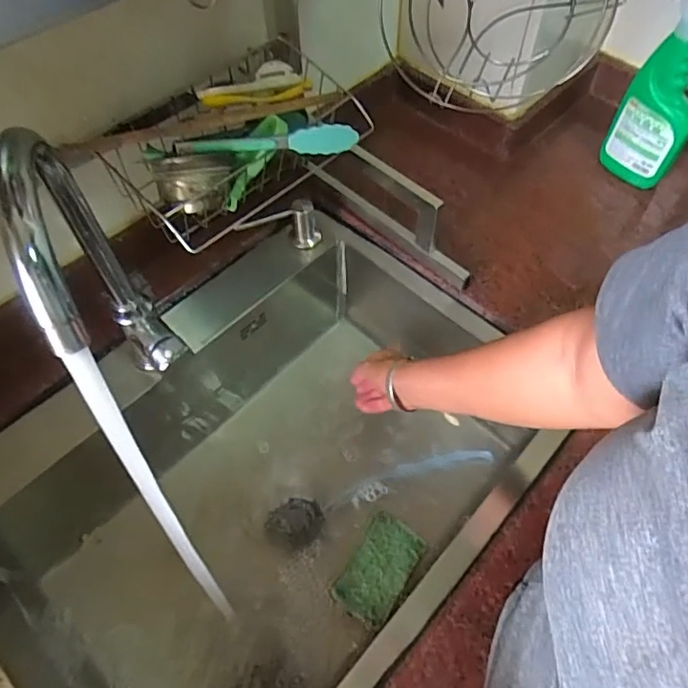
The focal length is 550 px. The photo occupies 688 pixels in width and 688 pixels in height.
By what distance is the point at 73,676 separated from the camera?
1.943 ft

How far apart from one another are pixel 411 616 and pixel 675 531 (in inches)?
14.73

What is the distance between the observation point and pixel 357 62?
0.78 m

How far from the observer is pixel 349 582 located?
0.62 meters

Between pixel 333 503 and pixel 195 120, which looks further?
pixel 333 503

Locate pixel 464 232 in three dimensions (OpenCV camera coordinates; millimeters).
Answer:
(164, -151, 732)

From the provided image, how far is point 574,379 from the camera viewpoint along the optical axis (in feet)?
1.38

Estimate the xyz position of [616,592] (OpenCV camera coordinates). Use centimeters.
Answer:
(10.6, 9.6, 21.4)

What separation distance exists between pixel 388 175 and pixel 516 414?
12.85 inches

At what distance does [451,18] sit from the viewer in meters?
0.73

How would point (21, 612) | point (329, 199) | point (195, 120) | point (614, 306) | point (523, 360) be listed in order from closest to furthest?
point (614, 306)
point (523, 360)
point (195, 120)
point (21, 612)
point (329, 199)

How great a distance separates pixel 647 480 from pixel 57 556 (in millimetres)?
701

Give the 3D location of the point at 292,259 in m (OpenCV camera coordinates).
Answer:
(-0.070, -0.118, 0.759)

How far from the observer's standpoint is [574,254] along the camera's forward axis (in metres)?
0.78

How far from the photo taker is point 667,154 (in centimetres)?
70.4

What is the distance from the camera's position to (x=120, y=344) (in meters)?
0.66

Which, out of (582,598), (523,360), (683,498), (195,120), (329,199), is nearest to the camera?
(683,498)

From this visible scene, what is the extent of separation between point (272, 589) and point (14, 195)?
1.589 feet

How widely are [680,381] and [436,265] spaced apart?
18.57 inches

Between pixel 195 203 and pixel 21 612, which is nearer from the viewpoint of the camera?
pixel 195 203

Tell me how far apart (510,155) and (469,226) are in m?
0.15

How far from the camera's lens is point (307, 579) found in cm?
63.1

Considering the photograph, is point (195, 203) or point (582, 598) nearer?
point (582, 598)
